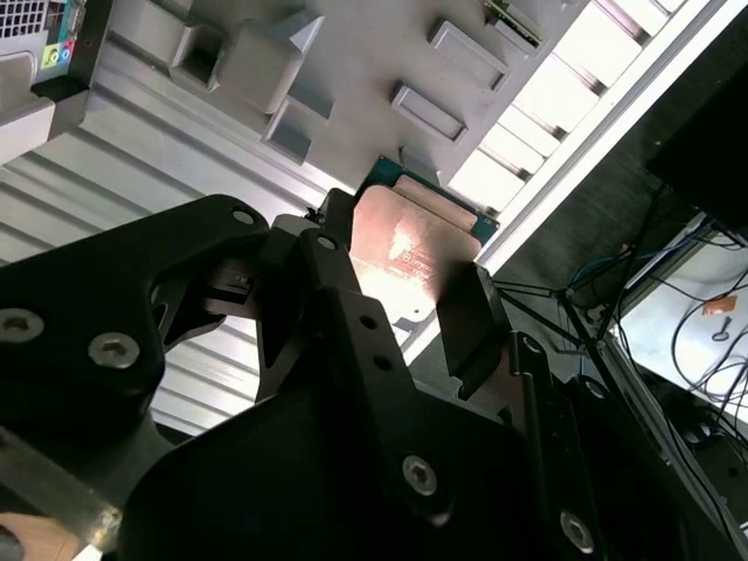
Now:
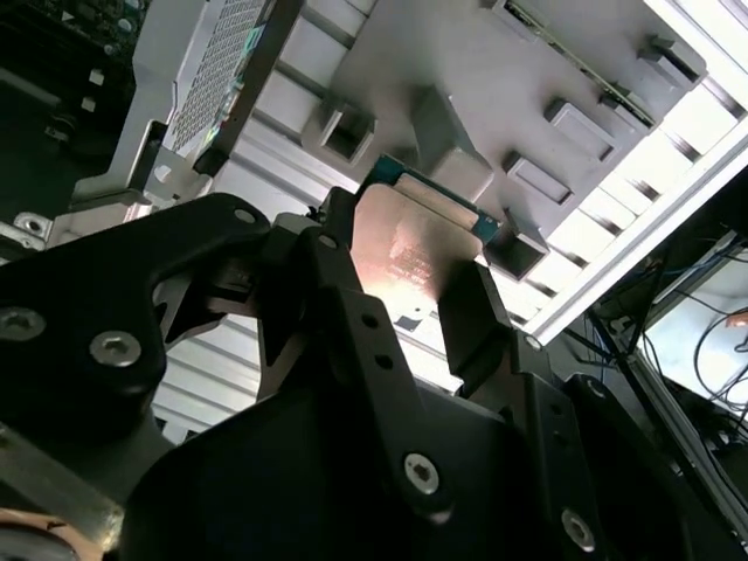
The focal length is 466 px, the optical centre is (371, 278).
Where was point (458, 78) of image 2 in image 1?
out of view
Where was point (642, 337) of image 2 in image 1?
[615, 323]
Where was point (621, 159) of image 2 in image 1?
[517, 90]
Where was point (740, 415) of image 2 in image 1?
[720, 406]
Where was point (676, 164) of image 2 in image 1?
[581, 98]
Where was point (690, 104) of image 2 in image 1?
[586, 26]
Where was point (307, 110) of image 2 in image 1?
[173, 36]
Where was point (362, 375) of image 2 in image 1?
on the gripper
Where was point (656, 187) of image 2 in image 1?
[564, 126]
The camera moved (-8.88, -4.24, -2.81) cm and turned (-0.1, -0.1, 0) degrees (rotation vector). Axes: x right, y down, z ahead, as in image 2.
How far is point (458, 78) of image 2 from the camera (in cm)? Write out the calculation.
In image 1: out of view, so can't triangulate
Depth by eye ≈ 32.6 cm
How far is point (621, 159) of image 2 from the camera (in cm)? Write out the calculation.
In image 1: (517, 90)
Lens distortion: small
Corrected for the turn = (517, 90) rotated by (0.1, 0.1, 0) degrees = (518, 89)
Parallax in x = 518 − 621 = -103 px
Pixels from centre = 518 − 371 = 147 px
Depth = (focal length × move right − pixels from centre × move ahead) / parallax = (466 × (-8.88) − 147 × (-2.81)) / (-103) = (-4138.08 − (-413.07)) / (-103) = -3725.01 / (-103) = 36.2 cm
